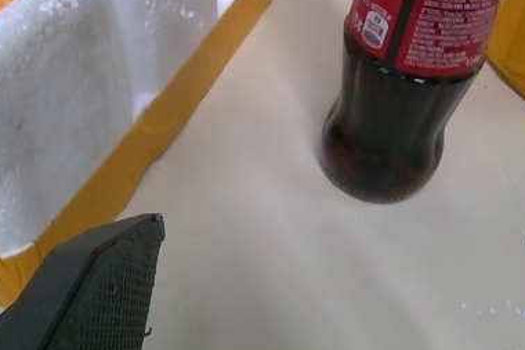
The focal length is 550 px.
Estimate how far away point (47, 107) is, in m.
0.17
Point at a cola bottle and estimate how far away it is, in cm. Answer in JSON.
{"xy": [417, 24], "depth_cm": 18.4}
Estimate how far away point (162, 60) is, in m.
0.24
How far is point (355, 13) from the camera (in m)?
0.20
